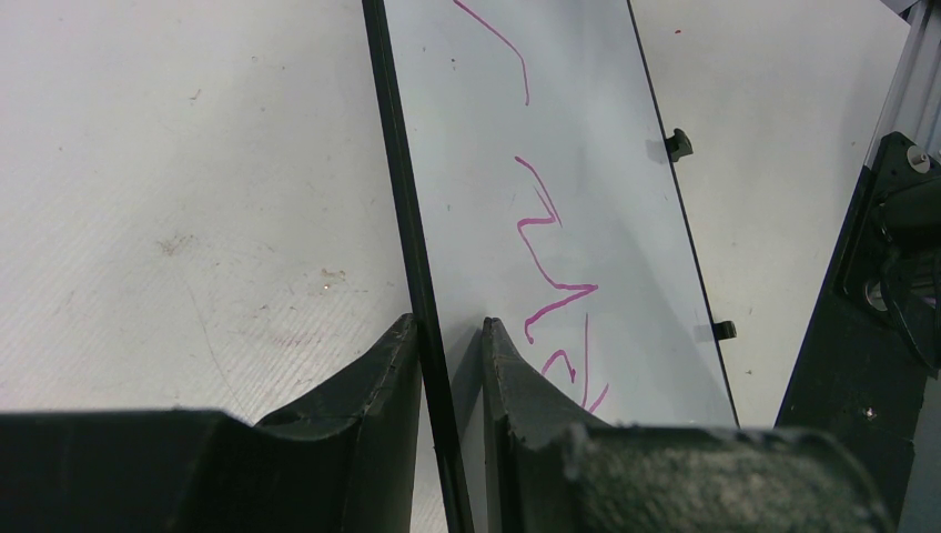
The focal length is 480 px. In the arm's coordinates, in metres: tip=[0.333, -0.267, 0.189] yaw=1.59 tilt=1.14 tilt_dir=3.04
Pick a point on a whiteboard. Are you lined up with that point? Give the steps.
Whiteboard: at (554, 221)
Where the gripper would land if lowered straight down: (451, 327)
Gap right in the picture ~ 0.051 m
Gap up in the picture ~ 0.051 m
Picture right, in the arm's axes = (cos(yaw), sin(yaw)) = (cos(1.59), sin(1.59)) = (-0.019, 1.000)
Picture up, in the arm's axes = (-sin(yaw), cos(yaw)) = (-1.000, -0.019)
Move = gap right * picture right + gap up * picture up = 0.051 * (-0.019, 1.000) + 0.051 * (-1.000, -0.019) = (-0.052, 0.050) m
Target = tip + move = (0.333, -0.267) + (-0.052, 0.050) = (0.281, -0.217) m
Distance to move = sqrt((-0.052)**2 + 0.050**2) = 0.072 m
Lined up (within 0.02 m)? 0.072 >= 0.02, so no
